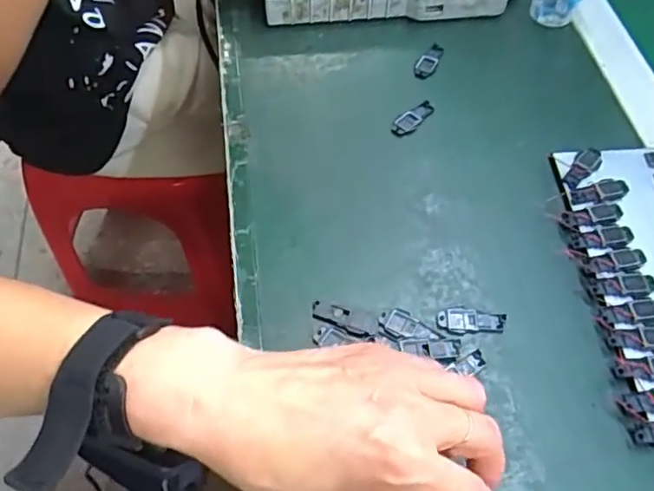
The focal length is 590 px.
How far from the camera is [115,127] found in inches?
26.84

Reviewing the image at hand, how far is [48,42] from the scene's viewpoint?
613 millimetres

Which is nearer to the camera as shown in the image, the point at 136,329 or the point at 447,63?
the point at 136,329

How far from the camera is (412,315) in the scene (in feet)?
1.156

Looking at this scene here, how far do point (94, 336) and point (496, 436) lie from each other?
0.184 meters

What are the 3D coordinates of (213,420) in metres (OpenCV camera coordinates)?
(-0.046, 0.072, 0.242)

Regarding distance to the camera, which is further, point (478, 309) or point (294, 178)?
point (294, 178)

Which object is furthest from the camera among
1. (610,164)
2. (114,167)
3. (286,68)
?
(114,167)

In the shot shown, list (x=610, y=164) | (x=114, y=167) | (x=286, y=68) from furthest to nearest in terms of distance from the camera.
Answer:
1. (x=114, y=167)
2. (x=286, y=68)
3. (x=610, y=164)

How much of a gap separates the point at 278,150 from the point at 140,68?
0.302m

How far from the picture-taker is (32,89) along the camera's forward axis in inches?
24.63

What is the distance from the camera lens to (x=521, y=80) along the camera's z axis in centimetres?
47.4

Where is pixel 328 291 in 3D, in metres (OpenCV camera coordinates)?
(0.001, 0.028, 0.359)

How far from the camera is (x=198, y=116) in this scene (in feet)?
2.275

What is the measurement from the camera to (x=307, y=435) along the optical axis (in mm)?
237

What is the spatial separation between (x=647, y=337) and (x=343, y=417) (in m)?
0.203

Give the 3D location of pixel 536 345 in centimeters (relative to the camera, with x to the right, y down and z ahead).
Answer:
(12.2, 5.8, 34.4)

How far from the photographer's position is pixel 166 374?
0.837 feet

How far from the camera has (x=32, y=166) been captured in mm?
785

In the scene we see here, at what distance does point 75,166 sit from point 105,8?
20.6 centimetres

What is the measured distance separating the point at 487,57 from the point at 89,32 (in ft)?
1.336

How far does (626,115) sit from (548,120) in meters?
0.060

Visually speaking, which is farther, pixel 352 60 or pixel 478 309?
pixel 352 60
